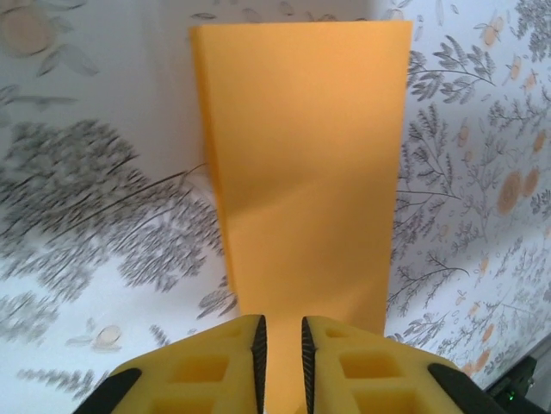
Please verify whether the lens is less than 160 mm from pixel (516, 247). no
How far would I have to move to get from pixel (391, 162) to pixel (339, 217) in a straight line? 39 mm
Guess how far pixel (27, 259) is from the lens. 104 mm
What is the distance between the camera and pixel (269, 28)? 112 mm
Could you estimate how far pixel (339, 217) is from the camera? 157 mm
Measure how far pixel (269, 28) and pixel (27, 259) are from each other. 108 mm
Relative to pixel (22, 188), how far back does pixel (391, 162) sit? 65 mm
